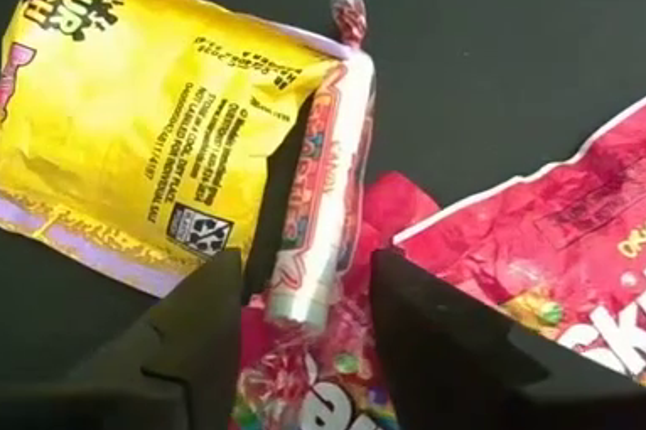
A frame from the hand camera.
Prompt: If a plate must go to the left of both the red packet @ [623, 247] and the yellow packet @ [122, 135] in the image, which one must it go beside, the yellow packet @ [122, 135] or the red packet @ [623, 247]?
Response: The yellow packet.

Prompt: If you had to point to where the red packet @ [623, 247] is, would you point left or right of centre?
Response: Right.

Prompt: If y increases upward from the bottom of the image, is the y of the red packet @ [623, 247] minus the y of the yellow packet @ [122, 135] positive or negative?
Response: Negative.

